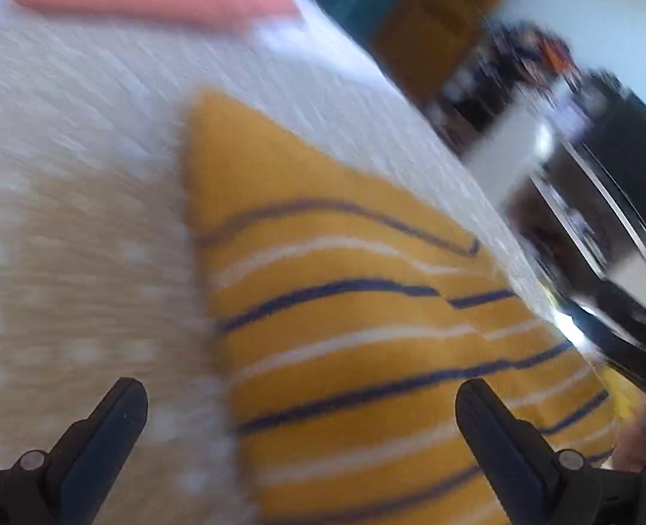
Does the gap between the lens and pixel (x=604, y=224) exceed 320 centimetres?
no
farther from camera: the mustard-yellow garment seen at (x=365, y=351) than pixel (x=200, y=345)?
no
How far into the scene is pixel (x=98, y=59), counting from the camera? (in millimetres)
About 262 millimetres.
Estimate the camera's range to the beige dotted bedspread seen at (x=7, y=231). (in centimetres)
That's 14.1 centimetres.
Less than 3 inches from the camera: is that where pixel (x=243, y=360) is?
no
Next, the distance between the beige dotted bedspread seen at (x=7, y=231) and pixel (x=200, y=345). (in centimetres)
Estimated: 12.5 centimetres.
